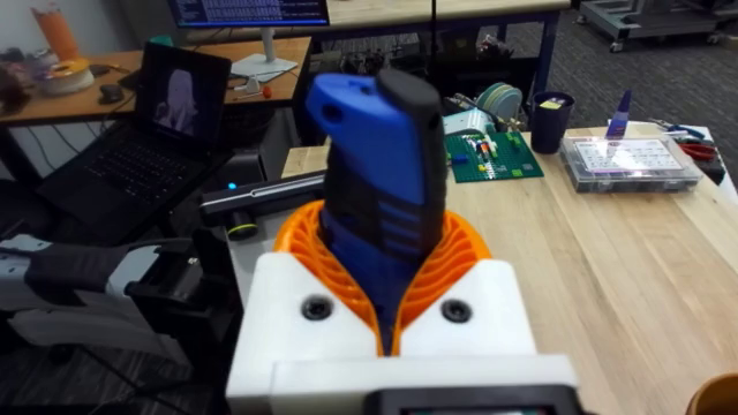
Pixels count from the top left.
Q1. Can you tell how far the point at (43, 46) is from the camera?
a. 235 cm
b. 1050 cm
c. 387 cm
d. 637 cm
A1. a

Q2. What is the direct line distance between the point at (415, 60) and the point at (43, 46)?
a. 405 cm
b. 215 cm
c. 114 cm
d. 61 cm
A2. b

Q3. What's the depth to the point at (255, 174)?
a. 128 cm
b. 61 cm
c. 29 cm
d. 14 cm
A3. a

Q4. The point at (466, 115) or the point at (67, 247): which one is farther away from the camera?
a. the point at (466, 115)
b. the point at (67, 247)
A4. a

Q5. Would you say the point at (543, 53) is behind the point at (19, 81), depth-wise, from the camera's view?
a. No
b. Yes
A5. b

Q6. Estimate the true distance between the point at (67, 247) and the point at (19, 81).
a. 171 cm
b. 101 cm
c. 290 cm
d. 59 cm
A6. a

Q7. Less than 500 cm from the camera: is that where the point at (415, 60) is?
a. Yes
b. No
A7. a

